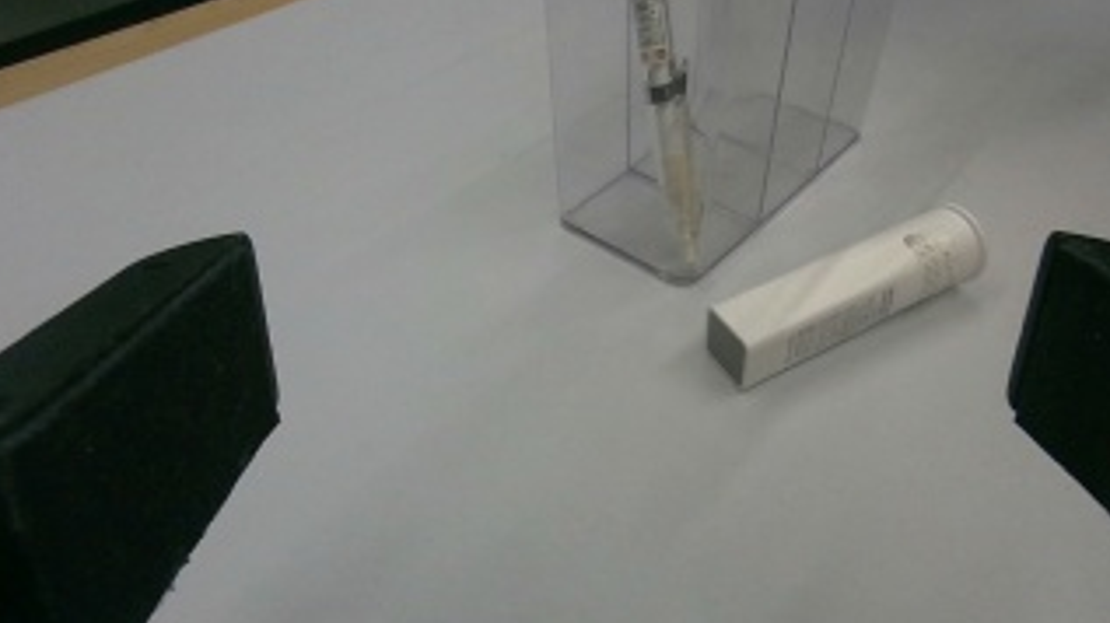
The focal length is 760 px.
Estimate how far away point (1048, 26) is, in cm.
39.0
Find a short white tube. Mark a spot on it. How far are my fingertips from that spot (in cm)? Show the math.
Where the fingertips would meet: pixel (621, 261), depth ~ 10.8 cm
Short white tube: pixel (845, 299), depth ~ 21.7 cm
Forward = object depth - fingertip depth = 21.7 - 10.8 = 10.9 cm
Right of the fingertips ~ 6.9 cm
Down from the fingertips ~ 0.6 cm
Distance = sqrt(forward**2 + right**2 + down**2) = sqrt(10.9**2 + 6.9**2 + 0.6**2) = 12.9 cm
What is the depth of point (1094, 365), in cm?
7.5
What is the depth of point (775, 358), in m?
0.215
